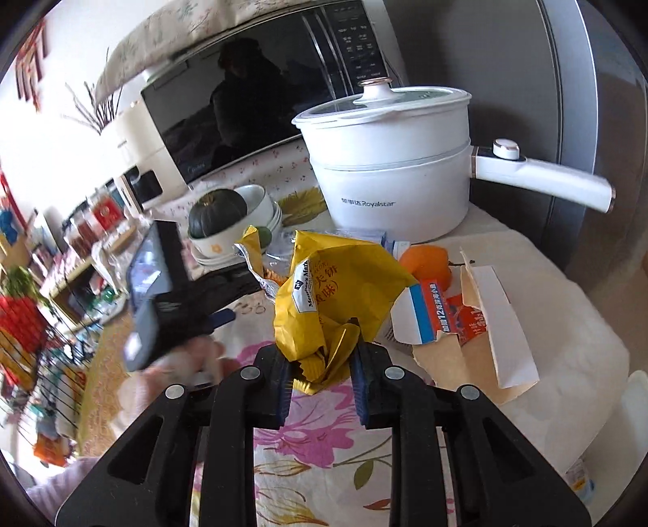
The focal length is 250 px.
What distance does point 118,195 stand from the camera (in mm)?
609

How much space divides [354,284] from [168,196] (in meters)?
0.61

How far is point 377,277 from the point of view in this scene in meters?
0.13

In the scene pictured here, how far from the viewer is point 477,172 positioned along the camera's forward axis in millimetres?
246

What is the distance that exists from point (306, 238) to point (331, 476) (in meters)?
0.18

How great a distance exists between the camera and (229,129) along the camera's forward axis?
15.71 inches

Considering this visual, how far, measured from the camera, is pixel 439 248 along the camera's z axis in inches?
9.19

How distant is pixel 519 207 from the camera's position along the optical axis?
0.36 m

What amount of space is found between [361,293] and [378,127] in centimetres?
16.6

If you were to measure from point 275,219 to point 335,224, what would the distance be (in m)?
0.10

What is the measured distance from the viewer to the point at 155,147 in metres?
0.46

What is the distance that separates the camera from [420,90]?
0.27 m

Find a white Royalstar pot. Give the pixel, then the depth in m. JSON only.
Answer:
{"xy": [397, 174], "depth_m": 0.237}

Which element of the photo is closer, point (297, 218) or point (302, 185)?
point (297, 218)

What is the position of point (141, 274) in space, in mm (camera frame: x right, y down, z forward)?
(-165, 8, 183)

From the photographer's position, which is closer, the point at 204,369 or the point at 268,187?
the point at 204,369

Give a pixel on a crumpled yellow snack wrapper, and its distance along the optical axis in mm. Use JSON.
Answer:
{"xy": [336, 292], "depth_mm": 117}

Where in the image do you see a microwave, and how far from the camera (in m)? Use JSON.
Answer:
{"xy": [259, 114], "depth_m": 0.392}

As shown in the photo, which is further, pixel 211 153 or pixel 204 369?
pixel 211 153

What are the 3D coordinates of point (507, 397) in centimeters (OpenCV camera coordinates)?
(14.8, 10.7, 13.9)
